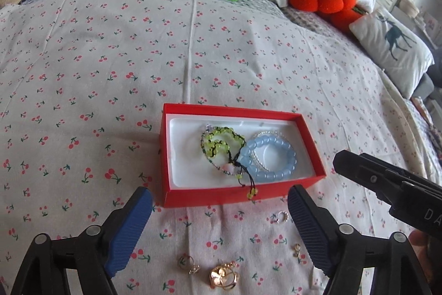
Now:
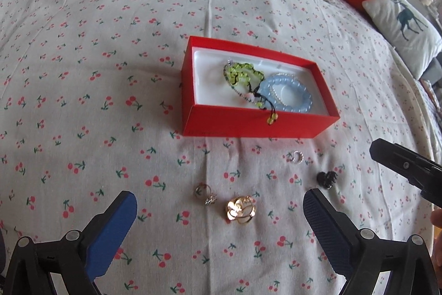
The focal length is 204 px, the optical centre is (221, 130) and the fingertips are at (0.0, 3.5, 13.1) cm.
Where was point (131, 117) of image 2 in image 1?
[111, 191]
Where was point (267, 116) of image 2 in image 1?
[246, 191]
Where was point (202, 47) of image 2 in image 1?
[178, 114]
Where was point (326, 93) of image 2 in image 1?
[312, 148]
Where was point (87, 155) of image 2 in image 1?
[73, 229]
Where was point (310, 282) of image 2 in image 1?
out of view
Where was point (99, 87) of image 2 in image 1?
[78, 157]
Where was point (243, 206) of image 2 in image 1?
[227, 273]
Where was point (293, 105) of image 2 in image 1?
[276, 169]
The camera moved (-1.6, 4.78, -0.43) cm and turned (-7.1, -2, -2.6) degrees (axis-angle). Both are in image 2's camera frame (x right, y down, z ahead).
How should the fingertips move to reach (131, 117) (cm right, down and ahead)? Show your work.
In image 1: (111, 191)
Lens distortion: too large to triangulate
Depth by eye ≈ 19.6 cm
Right of the camera ≈ -9.3 cm
Down from the camera ≈ -1.3 cm
From the fingertips = (right, down, depth) - fingertips = (-9.3, -1.3, 19.6) - (0.0, 3.5, 13.1) = (-9.3, -4.8, 6.5) cm
Is that point where the fingertips would close? no
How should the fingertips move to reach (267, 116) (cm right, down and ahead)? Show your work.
In image 1: (246, 191)
Lens distortion: small
Without the rotation = (246, 191) rotated by (7.1, 2, 2.6) degrees = (250, 166)
Disparity in y = 166 - 116 = 50 px
Pixels from centre = 166 - 130 = 36 px
Depth = (focal length × move down - pixels from centre × move ahead) / disparity = (204 × 4.78 - 36 × (-0.43)) / 50 = (975.12 - (-15.48)) / 50 = 990.6 / 50 = 19.8 cm
Right of the camera = (x - centre x) × depth / focal length = (267 - 221) × 19.8 / 204 = 4.5 cm
Down from the camera = (y - centre y) × depth / focal length = (116 - 130) × 19.8 / 204 = -1.4 cm
From the fingertips = (right, down, depth) - fingertips = (4.5, -1.4, 19.8) - (0.0, 3.5, 13.1) = (4.5, -4.9, 6.7) cm
Is that point where the fingertips would close? no
